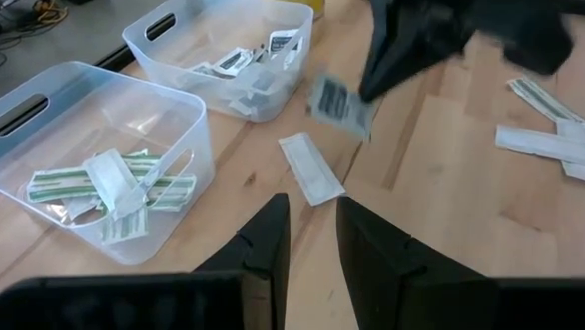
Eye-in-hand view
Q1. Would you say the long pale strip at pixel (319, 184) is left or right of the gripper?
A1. right

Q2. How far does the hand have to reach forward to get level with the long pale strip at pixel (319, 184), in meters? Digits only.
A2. 0.182

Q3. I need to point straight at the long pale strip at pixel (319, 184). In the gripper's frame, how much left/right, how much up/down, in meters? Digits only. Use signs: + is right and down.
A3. (0.021, 0.077)

